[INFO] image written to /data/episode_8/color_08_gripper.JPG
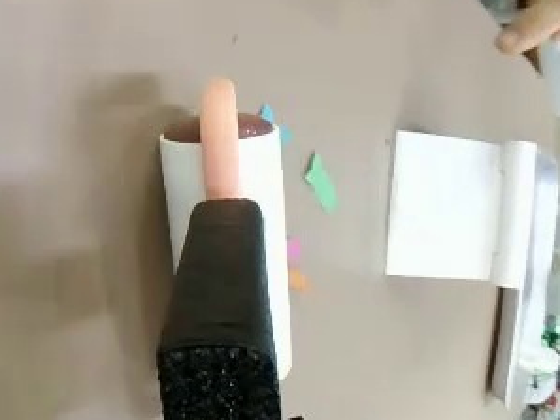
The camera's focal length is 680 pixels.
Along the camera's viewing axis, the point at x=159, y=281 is 11 inches out.
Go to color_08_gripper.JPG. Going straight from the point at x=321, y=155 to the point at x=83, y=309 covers 7 inches.
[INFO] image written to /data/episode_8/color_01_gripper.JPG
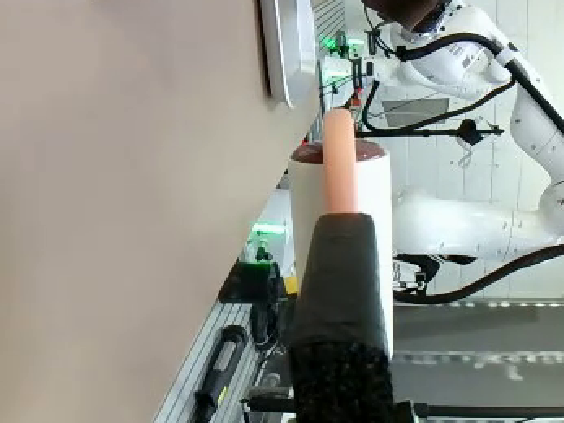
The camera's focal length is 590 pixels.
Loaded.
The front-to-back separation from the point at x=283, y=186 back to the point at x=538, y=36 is 88 inches.
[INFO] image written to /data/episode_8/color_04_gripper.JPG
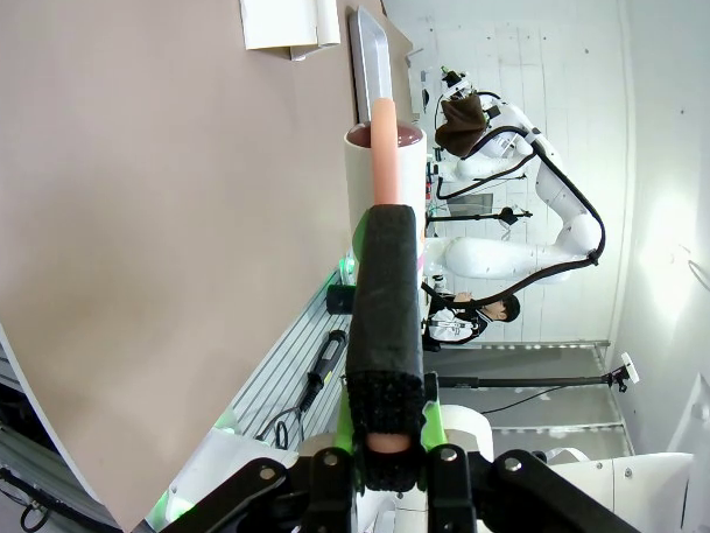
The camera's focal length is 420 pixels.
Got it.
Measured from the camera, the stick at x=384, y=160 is 7 inches away.
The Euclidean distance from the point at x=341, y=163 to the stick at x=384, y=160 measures 23 inches.
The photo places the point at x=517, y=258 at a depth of 42 inches.
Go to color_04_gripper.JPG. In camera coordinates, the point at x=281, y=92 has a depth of 20 inches.
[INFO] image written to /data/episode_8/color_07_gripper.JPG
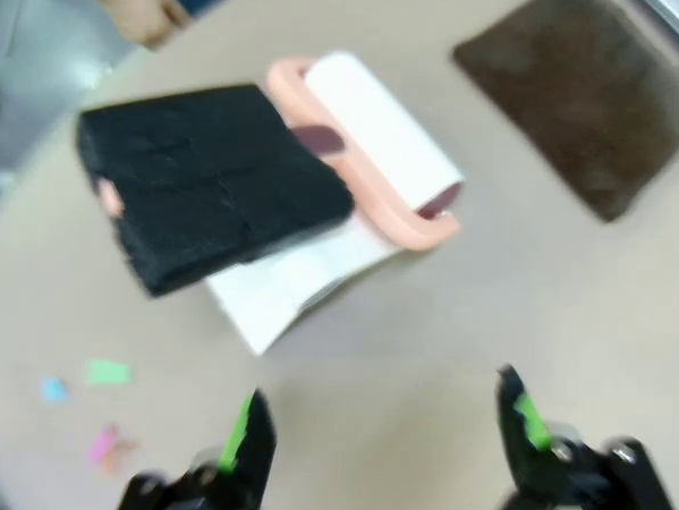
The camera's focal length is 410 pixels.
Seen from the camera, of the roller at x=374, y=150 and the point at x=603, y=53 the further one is the point at x=603, y=53.
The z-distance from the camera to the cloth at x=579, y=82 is 10 inches.
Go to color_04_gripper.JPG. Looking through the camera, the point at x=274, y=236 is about 19 inches away.
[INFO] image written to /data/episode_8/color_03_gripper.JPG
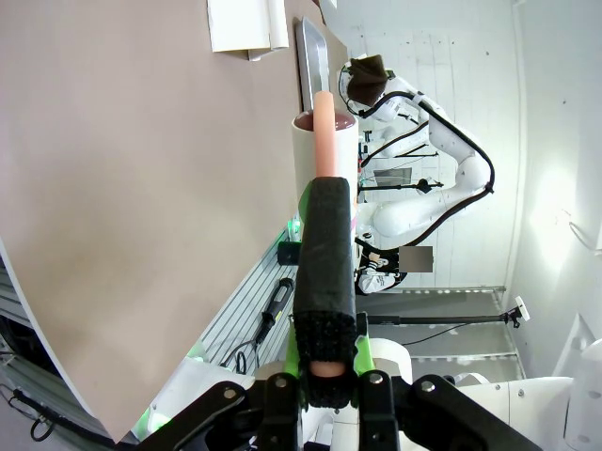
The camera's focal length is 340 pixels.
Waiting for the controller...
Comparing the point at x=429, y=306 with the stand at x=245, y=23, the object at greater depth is the point at x=429, y=306.
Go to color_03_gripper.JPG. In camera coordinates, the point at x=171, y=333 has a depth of 13 inches.
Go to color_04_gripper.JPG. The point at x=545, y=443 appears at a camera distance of 117 inches.
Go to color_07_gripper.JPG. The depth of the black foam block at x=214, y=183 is 5 inches.
